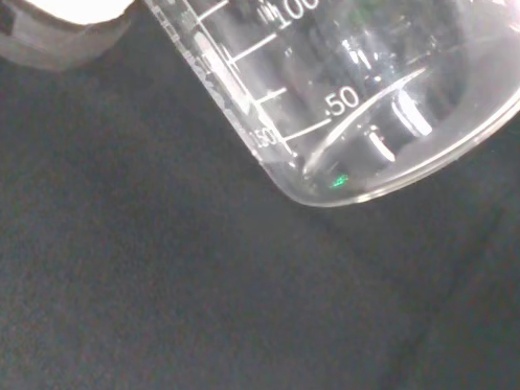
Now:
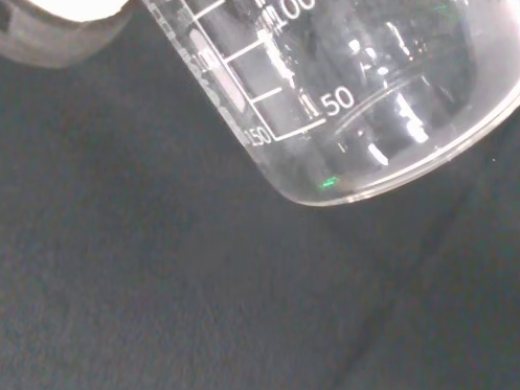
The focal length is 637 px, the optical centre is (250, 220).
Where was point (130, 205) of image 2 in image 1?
[143, 235]
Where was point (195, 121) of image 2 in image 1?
[209, 148]
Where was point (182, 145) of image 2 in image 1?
[196, 173]
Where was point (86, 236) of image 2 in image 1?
[99, 268]
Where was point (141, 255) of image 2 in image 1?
[156, 287]
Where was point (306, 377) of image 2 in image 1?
out of view
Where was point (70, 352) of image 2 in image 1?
[84, 389]
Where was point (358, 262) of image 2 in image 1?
[385, 292]
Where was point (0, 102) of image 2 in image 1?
[10, 134]
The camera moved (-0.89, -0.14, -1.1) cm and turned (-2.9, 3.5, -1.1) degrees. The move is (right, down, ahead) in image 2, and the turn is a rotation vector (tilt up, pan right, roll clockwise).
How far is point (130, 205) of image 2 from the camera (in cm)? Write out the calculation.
In image 1: (143, 235)
Lens distortion: small
Corrected for the turn = (143, 235) rotated by (2.9, -3.5, 1.1) degrees = (103, 200)
Parallax in x = 103 - 130 = -27 px
Pixels from centre = 103 - 250 = -147 px
Depth = (focal length × move right - pixels from centre × move ahead) / parallax = (637 × (-0.89) - (-147) × (-1.1)) / (-27) = (-566.93 - 161.7) / (-27) = -728.63 / (-27) = 27.0 cm
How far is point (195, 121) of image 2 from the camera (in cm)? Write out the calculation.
In image 1: (209, 148)
Lens distortion: small
Corrected for the turn = (209, 148) rotated by (2.9, -3.5, 1.1) degrees = (171, 113)
Parallax in x = 171 - 195 = -24 px
Pixels from centre = 171 - 250 = -79 px
Depth = (focal length × move right - pixels from centre × move ahead) / parallax = (637 × (-0.89) - (-79) × (-1.1)) / (-24) = (-566.93 - 86.9) / (-24) = -653.83 / (-24) = 27.2 cm
